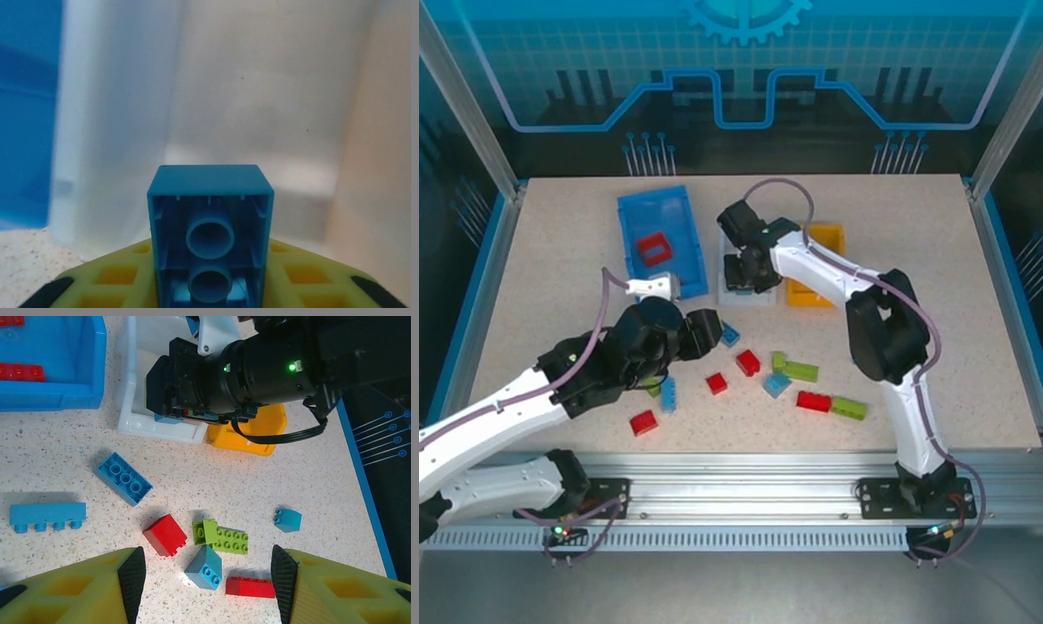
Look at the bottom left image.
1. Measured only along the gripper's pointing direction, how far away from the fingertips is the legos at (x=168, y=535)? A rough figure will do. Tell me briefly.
Along the tool axis, the legos at (x=168, y=535) sits beyond the tool tip by 16 cm.
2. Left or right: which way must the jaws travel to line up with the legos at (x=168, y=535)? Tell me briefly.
Relative to my fingers, the legos at (x=168, y=535) is on my left.
